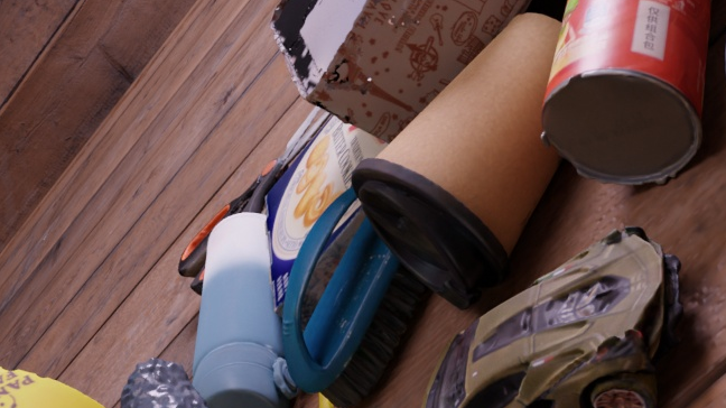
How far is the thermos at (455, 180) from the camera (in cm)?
52.8
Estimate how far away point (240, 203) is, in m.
0.873
